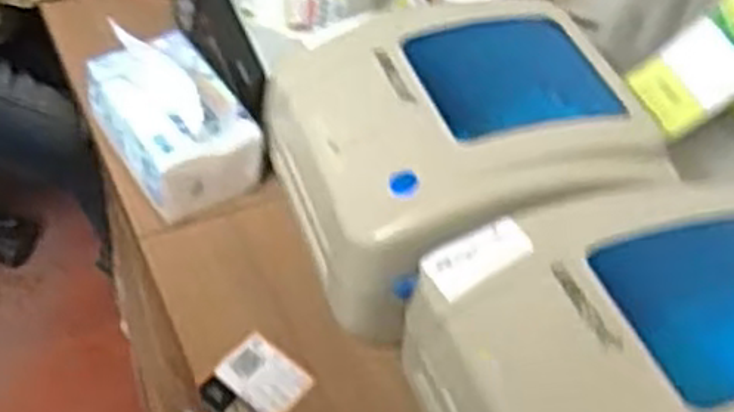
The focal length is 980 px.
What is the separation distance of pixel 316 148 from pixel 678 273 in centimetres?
23.2

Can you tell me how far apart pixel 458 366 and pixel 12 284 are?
3.655 ft

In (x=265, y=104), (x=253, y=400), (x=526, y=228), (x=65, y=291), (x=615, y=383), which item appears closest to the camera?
(x=615, y=383)

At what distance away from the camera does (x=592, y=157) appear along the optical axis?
654 mm

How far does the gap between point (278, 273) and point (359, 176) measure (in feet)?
0.655

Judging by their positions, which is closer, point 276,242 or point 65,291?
point 276,242

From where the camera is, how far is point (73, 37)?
0.976 metres

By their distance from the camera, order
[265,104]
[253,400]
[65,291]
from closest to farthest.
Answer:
[253,400], [265,104], [65,291]

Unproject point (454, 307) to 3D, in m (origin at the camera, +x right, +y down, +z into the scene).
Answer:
(0.048, 0.059, 0.607)

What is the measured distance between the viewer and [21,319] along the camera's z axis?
151.7 centimetres

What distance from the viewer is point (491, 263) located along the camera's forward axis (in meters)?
0.615

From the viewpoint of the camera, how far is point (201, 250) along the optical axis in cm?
79.6

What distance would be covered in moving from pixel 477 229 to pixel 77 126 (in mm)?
738

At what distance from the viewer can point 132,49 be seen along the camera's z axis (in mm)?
795

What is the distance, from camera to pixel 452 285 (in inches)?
24.21

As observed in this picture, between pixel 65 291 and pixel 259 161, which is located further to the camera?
pixel 65 291

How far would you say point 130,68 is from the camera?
2.594 feet

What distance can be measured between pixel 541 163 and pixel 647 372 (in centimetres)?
14.5

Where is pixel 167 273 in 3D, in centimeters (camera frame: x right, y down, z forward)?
(-16.0, 5.6, 78.6)

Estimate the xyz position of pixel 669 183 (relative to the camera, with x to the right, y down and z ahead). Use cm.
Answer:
(18.3, -1.6, 66.2)

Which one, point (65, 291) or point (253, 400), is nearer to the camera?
point (253, 400)

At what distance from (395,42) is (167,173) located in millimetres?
198

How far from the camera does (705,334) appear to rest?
580 millimetres
